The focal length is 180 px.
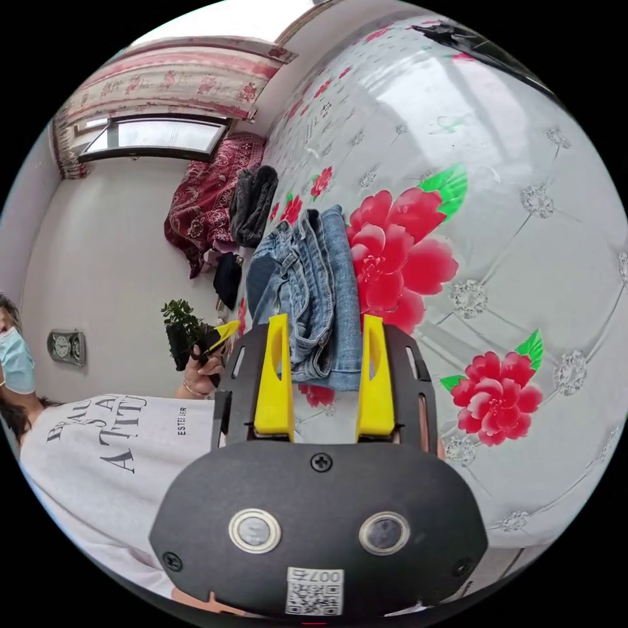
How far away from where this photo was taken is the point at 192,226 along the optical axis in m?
1.254

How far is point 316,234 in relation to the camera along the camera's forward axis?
12.61 inches

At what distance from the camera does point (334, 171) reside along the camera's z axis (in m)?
0.375

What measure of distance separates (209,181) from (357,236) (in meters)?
1.800

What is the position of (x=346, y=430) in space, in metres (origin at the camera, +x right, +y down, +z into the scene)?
(0.055, 0.196, 0.293)

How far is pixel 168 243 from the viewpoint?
1.484m

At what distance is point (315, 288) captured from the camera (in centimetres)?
30.8

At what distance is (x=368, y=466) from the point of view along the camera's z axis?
0.138 feet

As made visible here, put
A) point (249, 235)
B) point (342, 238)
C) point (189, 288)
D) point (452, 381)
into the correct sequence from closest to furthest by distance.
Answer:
1. point (452, 381)
2. point (342, 238)
3. point (249, 235)
4. point (189, 288)

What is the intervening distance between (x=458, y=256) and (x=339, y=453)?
22.1 cm

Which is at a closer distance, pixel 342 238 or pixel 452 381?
pixel 452 381

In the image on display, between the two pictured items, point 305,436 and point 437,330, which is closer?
point 437,330

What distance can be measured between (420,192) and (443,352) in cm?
21.5

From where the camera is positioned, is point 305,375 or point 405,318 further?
point 305,375

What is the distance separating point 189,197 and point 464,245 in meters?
1.967

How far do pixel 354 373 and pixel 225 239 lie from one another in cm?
152.5

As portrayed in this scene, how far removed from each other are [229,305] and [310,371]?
3.905ft

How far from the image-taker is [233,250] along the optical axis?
1399mm

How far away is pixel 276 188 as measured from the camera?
779 mm

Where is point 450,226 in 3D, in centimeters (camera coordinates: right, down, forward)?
(16.0, -11.2, 16.7)

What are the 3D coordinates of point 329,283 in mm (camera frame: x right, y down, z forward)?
(22, -60, 293)

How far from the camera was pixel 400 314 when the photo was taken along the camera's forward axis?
22.7cm

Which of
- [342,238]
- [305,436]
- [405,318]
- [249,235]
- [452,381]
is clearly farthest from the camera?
[249,235]
